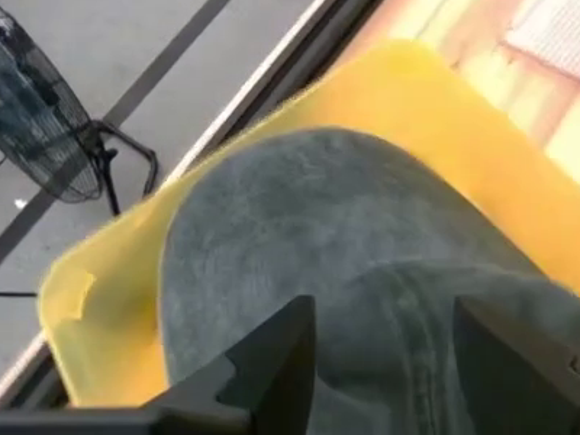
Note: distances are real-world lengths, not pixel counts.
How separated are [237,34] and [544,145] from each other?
1.449m

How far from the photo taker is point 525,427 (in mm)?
67

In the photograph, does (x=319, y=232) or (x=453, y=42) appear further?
(x=453, y=42)

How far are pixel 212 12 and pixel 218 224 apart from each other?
5.243 feet

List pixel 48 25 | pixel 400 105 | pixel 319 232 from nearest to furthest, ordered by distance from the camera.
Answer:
1. pixel 319 232
2. pixel 400 105
3. pixel 48 25

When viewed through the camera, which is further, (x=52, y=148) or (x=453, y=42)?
(x=52, y=148)

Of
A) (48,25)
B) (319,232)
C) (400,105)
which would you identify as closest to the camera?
(319,232)

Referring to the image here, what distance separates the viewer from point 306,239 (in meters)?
0.160

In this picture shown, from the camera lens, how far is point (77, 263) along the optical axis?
203 mm

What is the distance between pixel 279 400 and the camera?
0.233 feet

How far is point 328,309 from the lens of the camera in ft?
0.444

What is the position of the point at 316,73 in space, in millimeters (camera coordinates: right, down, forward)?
(17, -85, 280)

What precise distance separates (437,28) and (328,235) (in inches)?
7.20

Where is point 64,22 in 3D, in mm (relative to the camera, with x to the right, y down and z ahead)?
(-786, -686, 1776)

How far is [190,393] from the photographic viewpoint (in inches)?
2.54

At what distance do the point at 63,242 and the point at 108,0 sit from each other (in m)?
0.930

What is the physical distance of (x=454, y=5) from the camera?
0.278m

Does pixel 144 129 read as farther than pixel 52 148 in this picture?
Yes

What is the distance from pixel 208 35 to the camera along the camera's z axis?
1.569 meters

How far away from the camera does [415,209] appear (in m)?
0.157

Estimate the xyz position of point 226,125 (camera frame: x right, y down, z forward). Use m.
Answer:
(-0.034, -0.051, 0.270)

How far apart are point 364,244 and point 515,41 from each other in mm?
184

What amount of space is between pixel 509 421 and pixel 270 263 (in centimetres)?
10.0
